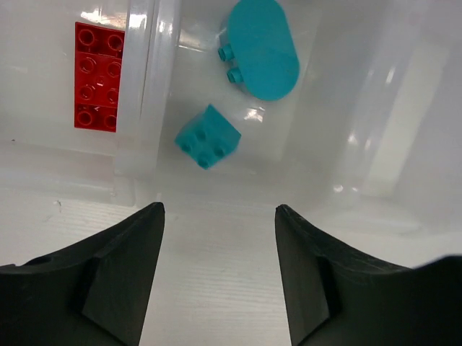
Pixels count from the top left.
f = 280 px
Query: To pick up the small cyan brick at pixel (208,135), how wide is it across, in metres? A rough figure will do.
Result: 0.04 metres
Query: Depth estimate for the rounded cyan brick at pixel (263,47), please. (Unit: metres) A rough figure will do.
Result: 0.17 metres
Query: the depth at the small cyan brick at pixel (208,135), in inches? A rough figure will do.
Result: 7 inches
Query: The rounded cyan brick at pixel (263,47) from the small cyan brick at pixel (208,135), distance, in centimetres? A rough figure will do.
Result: 6 centimetres
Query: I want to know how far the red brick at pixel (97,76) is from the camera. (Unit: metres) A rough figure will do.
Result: 0.17 metres
